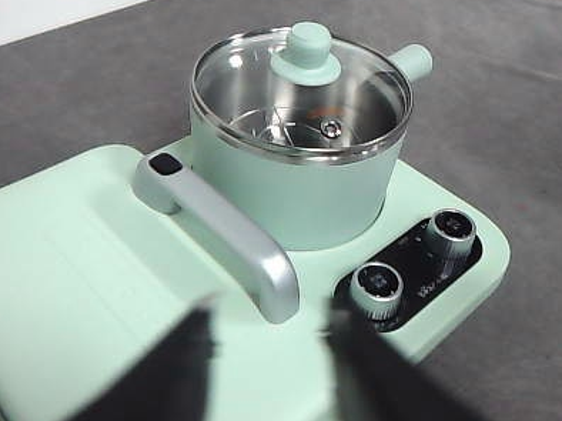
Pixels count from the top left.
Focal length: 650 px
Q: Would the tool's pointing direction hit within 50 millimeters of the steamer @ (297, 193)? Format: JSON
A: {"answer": false}
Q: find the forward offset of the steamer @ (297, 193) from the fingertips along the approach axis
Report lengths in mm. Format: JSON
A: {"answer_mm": 283}
